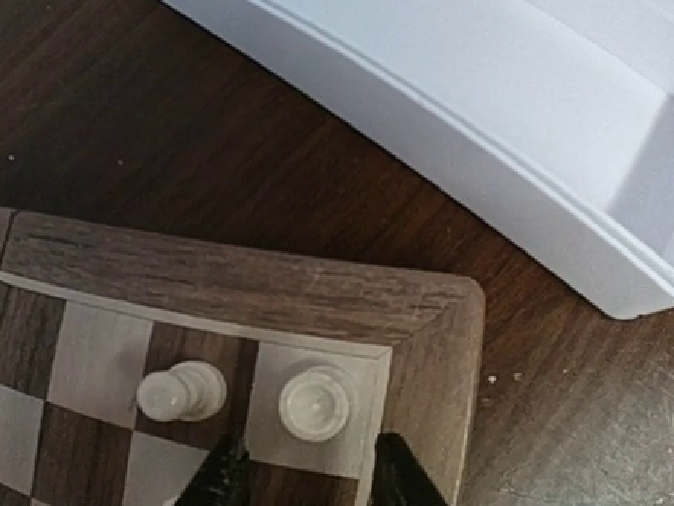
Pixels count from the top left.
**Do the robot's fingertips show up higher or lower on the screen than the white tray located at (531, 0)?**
Lower

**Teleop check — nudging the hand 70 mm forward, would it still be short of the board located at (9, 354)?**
No

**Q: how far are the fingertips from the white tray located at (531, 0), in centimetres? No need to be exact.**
Roughly 17 cm

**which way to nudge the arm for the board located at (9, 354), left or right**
Left

